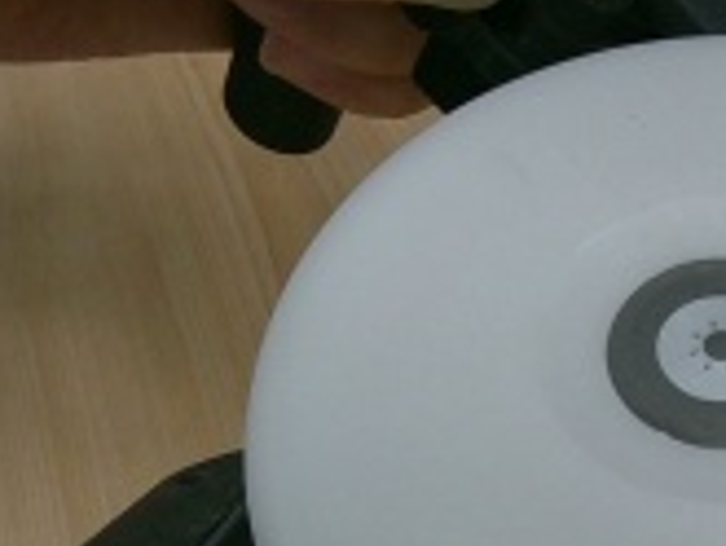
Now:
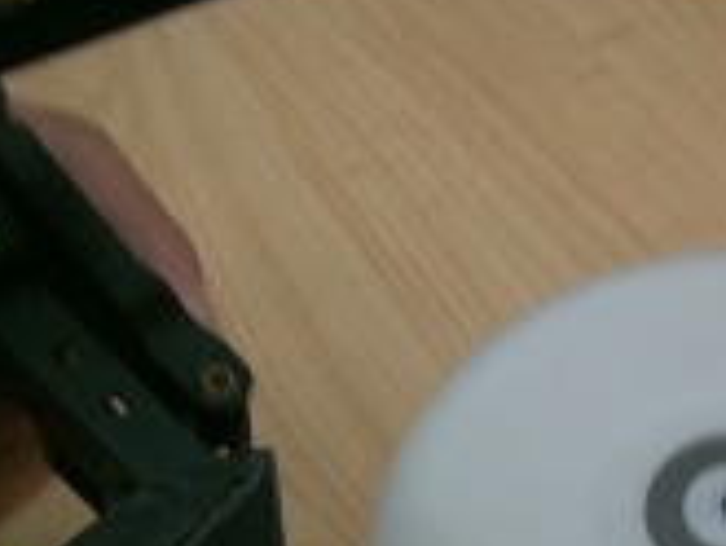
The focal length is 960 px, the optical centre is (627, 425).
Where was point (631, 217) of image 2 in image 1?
out of view
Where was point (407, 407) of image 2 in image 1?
hidden
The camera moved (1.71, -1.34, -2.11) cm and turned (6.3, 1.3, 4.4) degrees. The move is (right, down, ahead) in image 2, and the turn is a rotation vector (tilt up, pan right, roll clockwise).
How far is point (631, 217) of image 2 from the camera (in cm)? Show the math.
In image 1: out of view, so can't triangulate
Depth by eye: about 31.6 cm
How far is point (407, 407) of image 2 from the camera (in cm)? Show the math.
In image 1: hidden, so can't triangulate
Depth by eye: about 27.5 cm
